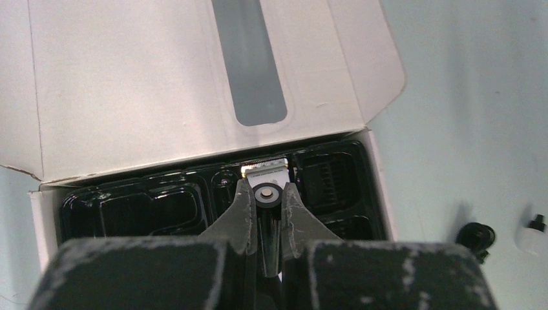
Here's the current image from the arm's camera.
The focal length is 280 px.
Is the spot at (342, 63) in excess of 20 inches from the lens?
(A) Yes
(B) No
B
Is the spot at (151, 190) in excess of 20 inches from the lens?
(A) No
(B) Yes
A
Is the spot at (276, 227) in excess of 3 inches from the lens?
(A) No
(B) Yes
B
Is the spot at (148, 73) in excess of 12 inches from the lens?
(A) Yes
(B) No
B
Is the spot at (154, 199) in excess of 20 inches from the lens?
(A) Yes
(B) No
B
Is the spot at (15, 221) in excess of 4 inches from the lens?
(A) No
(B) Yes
B
